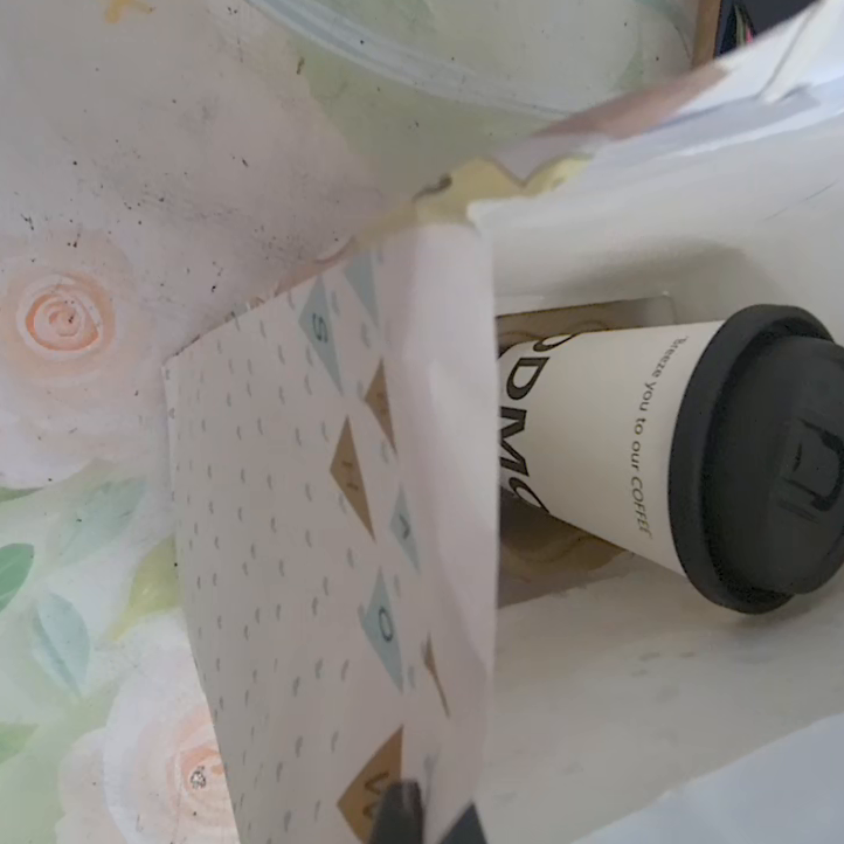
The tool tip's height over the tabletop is 237 millimetres.
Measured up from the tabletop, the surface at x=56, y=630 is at 0 millimetres.
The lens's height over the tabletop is 332 millimetres.
